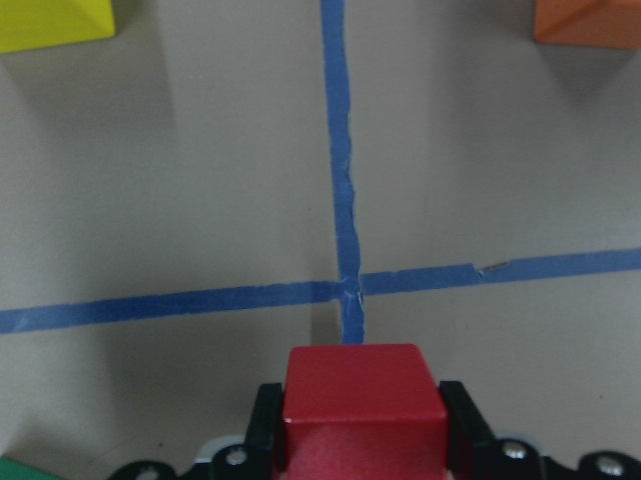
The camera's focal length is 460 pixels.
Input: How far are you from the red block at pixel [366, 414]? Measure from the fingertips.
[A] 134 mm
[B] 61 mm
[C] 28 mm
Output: [C] 28 mm
